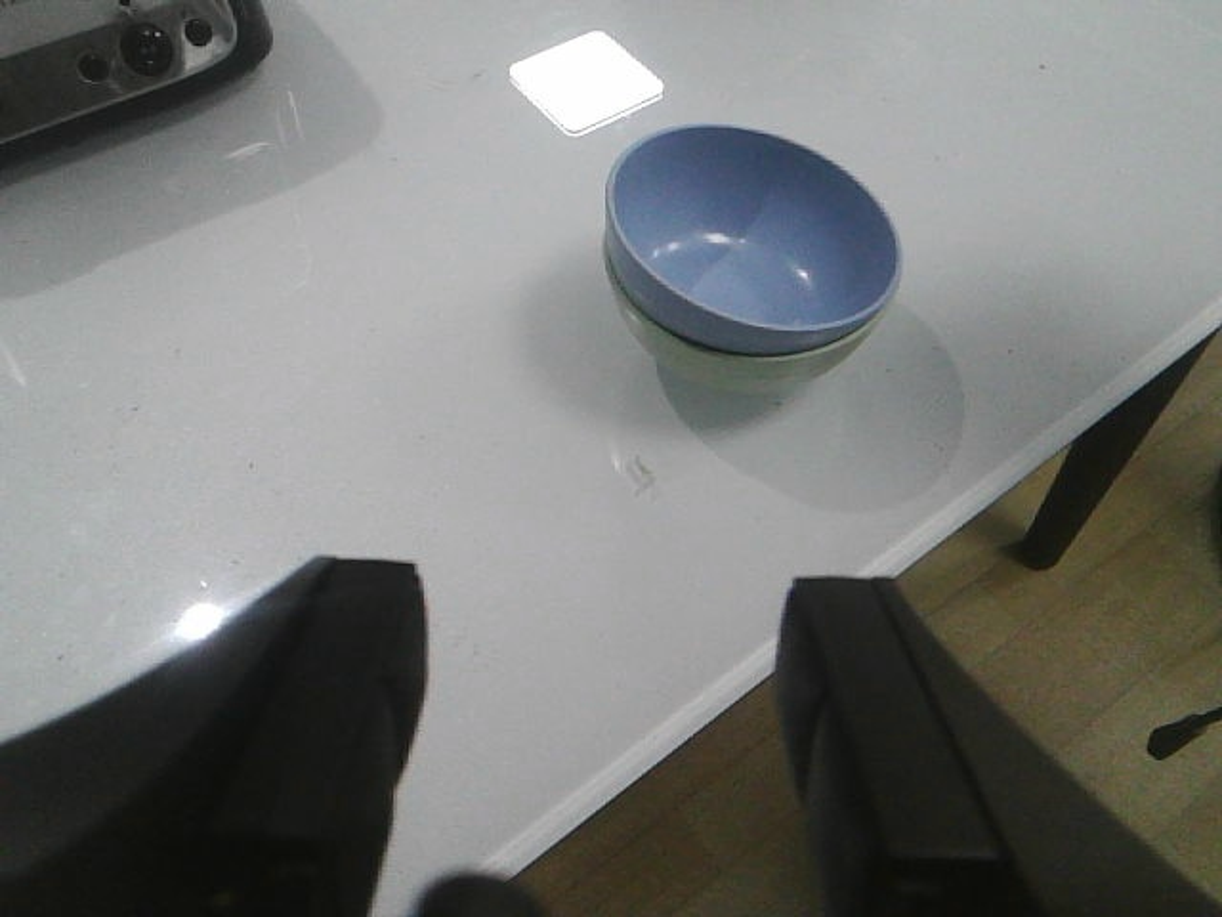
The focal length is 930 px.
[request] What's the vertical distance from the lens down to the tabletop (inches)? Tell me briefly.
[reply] The camera is at 14 in.
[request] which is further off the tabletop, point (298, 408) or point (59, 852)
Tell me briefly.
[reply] It's point (59, 852).
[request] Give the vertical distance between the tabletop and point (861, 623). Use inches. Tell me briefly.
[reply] It's 11 in up.
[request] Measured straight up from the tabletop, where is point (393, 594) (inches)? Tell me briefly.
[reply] It's 10 in up.
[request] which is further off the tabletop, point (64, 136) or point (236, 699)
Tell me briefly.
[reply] It's point (236, 699).
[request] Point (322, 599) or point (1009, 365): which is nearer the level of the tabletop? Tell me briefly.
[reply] It's point (1009, 365).
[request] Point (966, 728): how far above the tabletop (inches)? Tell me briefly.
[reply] It's 11 in up.
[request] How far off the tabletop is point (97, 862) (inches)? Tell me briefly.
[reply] Its height is 11 in.
